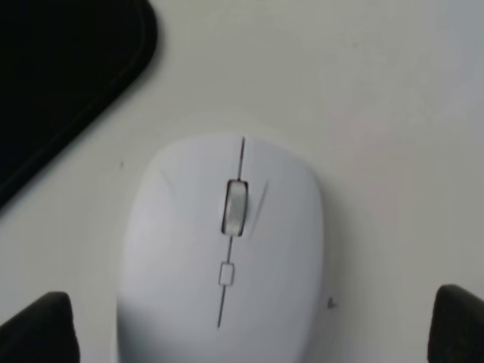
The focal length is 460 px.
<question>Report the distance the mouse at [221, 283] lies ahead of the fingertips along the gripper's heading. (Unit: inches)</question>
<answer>about 1.0 in</answer>
